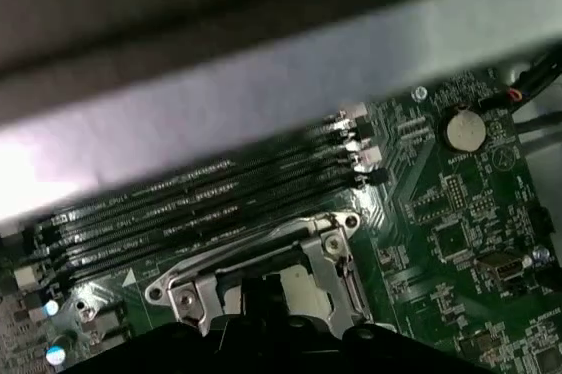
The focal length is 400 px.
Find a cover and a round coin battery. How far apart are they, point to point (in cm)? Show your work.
Cover: at (251, 257), depth: about 17.6 cm
Round coin battery: at (467, 130), depth: about 18.6 cm
Gap across the image: about 11.7 cm
Depth gap = 18.6 - 17.6 = 1.0 cm
Total distance = sqrt(gap across the image^2 + depth gap^2) = sqrt(11.7^2 + 1.0^2) = 11.7 cm
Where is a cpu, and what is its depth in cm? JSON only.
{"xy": [307, 290], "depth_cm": 17.4}
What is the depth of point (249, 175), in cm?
17.8
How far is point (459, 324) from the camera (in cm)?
19.0
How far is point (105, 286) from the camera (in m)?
0.172
